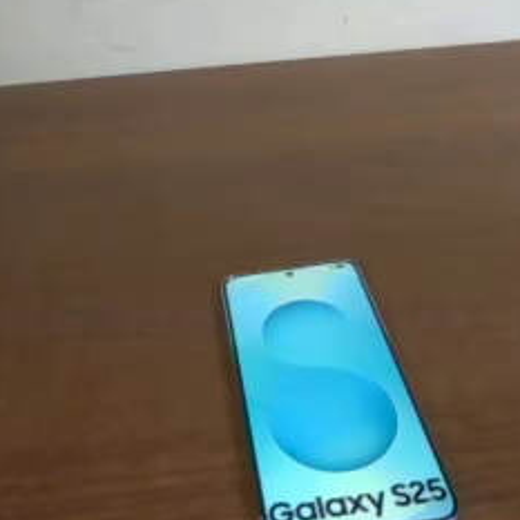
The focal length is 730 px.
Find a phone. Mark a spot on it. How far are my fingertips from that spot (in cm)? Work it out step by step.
Where the fingertips would meet: pixel (201, 416), depth ≈ 9.5 cm
Phone: pixel (353, 485), depth ≈ 26.5 cm
Forward = object depth - fingertip depth = 26.5 - 9.5 = 17.0 cm
Right of the fingertips ≈ 5.4 cm
Down from the fingertips ≈ 8.6 cm
Total distance = √(forward² + right² + down²) = √(17.0² + 5.4² + 8.6²) = 19.8 cm
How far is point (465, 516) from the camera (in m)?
0.259
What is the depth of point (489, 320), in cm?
34.2
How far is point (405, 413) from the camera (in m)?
0.290
